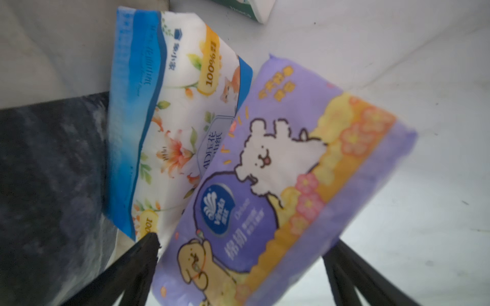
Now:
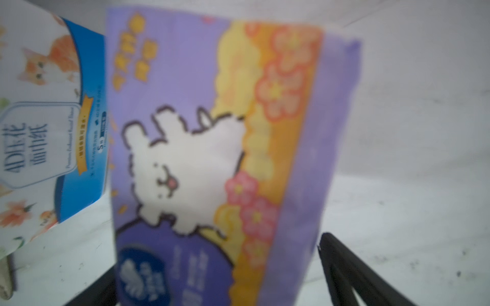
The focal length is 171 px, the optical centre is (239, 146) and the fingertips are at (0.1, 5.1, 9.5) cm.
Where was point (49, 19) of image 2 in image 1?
[234, 56]
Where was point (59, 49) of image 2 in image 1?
[235, 77]
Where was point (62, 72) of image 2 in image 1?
[233, 93]
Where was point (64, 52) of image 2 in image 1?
[236, 78]
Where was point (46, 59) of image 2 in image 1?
[230, 84]
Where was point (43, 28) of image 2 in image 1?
[232, 63]
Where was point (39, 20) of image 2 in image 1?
[231, 58]
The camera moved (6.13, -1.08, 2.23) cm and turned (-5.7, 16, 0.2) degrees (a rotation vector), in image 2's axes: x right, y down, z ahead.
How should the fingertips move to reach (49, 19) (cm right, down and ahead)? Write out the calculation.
In image 1: (234, 56)
Lens distortion: small
Without the rotation = (234, 56) rotated by (5.7, -16, -0.2) degrees = (182, 28)
Shift in x = 182 − 49 = 133 px
Pixels from centre = 182 − 239 = -57 px
Depth = (focal length × move right − pixels from centre × move ahead) ÷ shift = (171 × 6.13 − (-57) × 2.23) ÷ 133 = (1048.23 − (-127.11)) ÷ 133 = 1175.34 ÷ 133 = 8.8 cm
Right of the camera ≈ -9.8 cm
Down from the camera ≈ -6.2 cm
Offset = (right, down, depth) − fingertips = (-9.8, -6.2, 8.8) − (0.1, 5.1, 9.5) = (-9.9, -11.3, -0.7) cm
Would the fingertips close on that exact spot? no
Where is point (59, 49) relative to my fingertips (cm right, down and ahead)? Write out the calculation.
In image 1: (235, 77)
Lens distortion: small
Without the rotation = (235, 77) rotated by (5.7, -16, -0.2) degrees = (184, 52)
Shift in x = 184 − 59 = 125 px
Pixels from centre = 184 − 239 = -55 px
Depth = (focal length × move right − pixels from centre × move ahead) ÷ shift = (171 × 6.13 − (-55) × 2.23) ÷ 125 = (1048.23 − (-122.65)) ÷ 125 = 1170.88 ÷ 125 = 9.4 cm
Right of the camera ≈ -9.8 cm
Down from the camera ≈ -4.9 cm
Offset = (right, down, depth) − fingertips = (-9.8, -4.9, 9.4) − (0.1, 5.1, 9.5) = (-9.9, -10.0, -0.1) cm
Would the fingertips close on that exact spot? no
